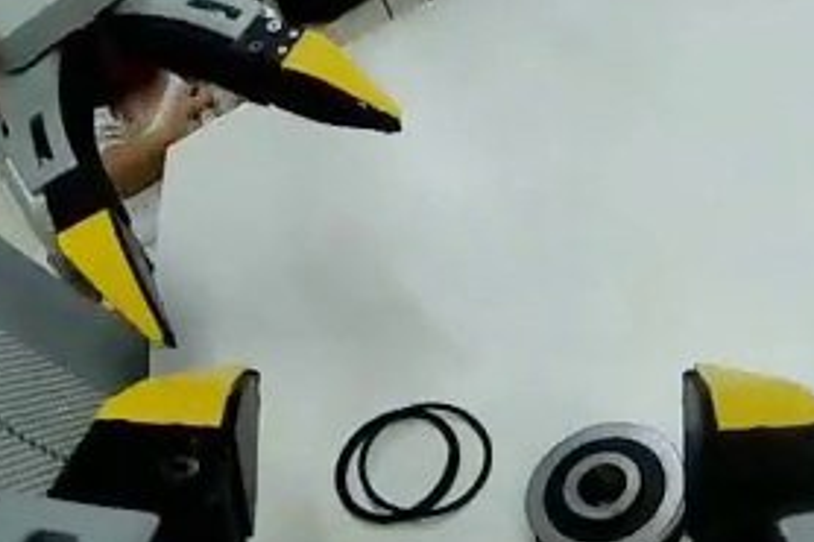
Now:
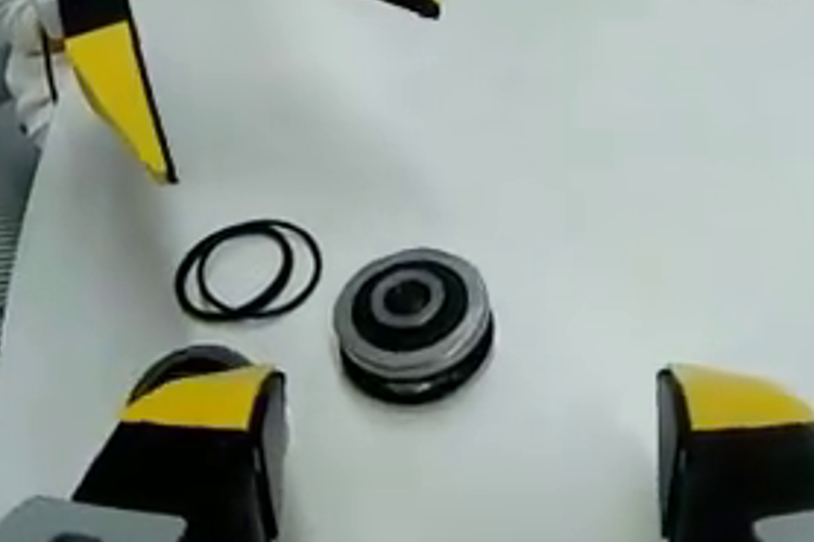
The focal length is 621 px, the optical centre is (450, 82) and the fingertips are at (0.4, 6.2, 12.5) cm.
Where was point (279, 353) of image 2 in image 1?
out of view
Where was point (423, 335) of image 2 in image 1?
[624, 523]
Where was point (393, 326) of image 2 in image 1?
[594, 518]
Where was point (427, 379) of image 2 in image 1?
out of view
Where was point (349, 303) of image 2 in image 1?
[541, 493]
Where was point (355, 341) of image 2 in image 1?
[553, 533]
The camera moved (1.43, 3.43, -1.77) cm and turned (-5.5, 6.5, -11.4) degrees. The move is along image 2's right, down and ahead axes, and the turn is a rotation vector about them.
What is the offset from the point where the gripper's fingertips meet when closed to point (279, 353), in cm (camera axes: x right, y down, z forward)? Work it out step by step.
Match in image 1: out of view, so can't triangulate
Depth by eye ~ 16.7 cm
Right of the camera ~ -5.1 cm
Down from the camera ~ 8.0 cm
From the fingertips = (right, down, depth) - fingertips = (-5.1, 8.0, 16.7) - (0.4, 6.2, 12.5) = (-5.5, 1.8, 4.2) cm
Between the fingers? no
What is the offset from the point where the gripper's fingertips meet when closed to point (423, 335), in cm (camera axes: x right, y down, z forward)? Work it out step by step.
Match in image 1: (624, 523)
Lens distortion: too large to triangulate
Depth by eye ~ 14.7 cm
Right of the camera ~ -0.7 cm
Down from the camera ~ 6.4 cm
From the fingertips = (right, down, depth) - fingertips = (-0.7, 6.4, 14.7) - (0.4, 6.2, 12.5) = (-1.1, 0.2, 2.2) cm
Between the fingers? no
